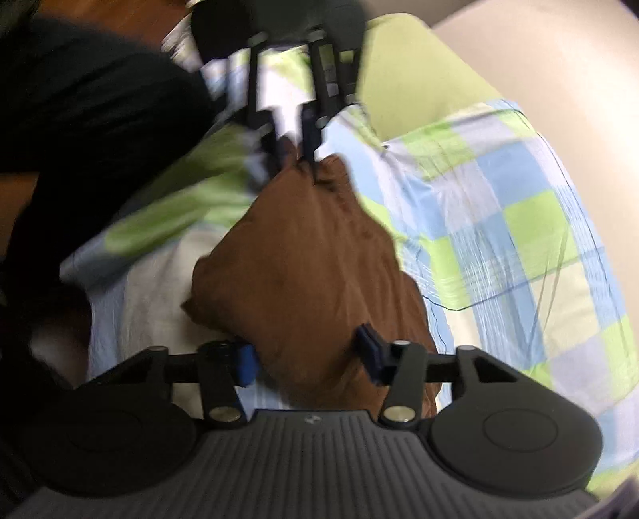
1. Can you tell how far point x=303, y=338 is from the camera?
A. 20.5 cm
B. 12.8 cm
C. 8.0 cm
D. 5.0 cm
B.
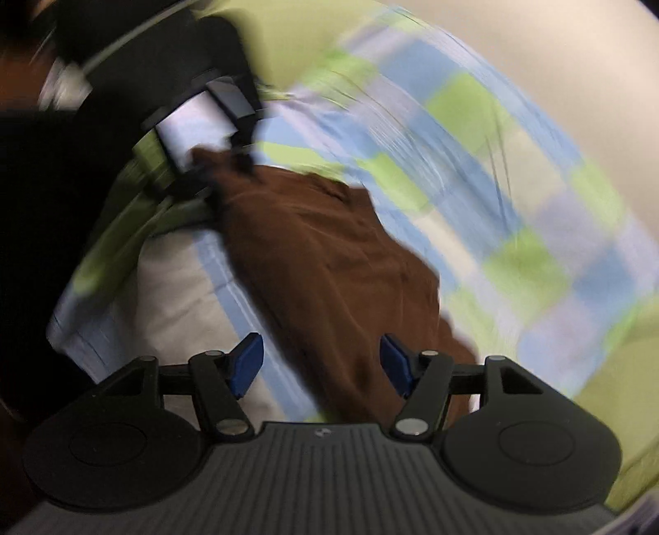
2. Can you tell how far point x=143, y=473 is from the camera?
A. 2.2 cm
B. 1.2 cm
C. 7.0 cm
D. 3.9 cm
D.
